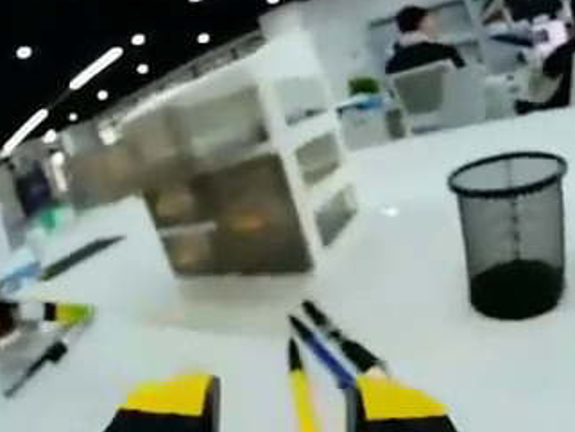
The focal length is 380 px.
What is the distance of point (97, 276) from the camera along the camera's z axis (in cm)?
64.9

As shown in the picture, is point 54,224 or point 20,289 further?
point 54,224

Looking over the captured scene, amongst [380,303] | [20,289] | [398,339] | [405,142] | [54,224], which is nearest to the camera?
[398,339]

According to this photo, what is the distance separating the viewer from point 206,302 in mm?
417

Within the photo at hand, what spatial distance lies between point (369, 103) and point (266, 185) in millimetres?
2875

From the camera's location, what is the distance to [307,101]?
0.423m

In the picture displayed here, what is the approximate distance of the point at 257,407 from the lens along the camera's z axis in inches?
9.15

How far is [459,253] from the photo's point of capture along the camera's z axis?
1.125 feet

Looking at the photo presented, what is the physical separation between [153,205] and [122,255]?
0.344m

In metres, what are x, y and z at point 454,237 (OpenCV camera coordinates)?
(0.177, 0.024, 0.378)

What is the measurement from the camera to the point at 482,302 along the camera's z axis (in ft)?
0.795

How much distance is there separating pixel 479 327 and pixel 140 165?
29.1 centimetres

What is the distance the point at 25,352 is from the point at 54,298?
21.9 centimetres

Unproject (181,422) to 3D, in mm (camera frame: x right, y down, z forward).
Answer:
(-26, 50, 81)

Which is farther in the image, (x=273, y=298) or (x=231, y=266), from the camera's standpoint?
(x=231, y=266)

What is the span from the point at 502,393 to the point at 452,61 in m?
2.217

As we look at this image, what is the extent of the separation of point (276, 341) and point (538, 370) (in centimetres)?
20.3

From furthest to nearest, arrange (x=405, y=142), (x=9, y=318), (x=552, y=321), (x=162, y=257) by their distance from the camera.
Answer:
(x=405, y=142)
(x=162, y=257)
(x=9, y=318)
(x=552, y=321)

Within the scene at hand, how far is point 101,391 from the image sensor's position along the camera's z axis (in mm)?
287

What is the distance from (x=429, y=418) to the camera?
79 millimetres

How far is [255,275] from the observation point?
1.418 ft

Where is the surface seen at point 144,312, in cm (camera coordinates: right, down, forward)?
(-17.6, 12.0, 43.4)

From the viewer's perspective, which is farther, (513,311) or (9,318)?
(9,318)
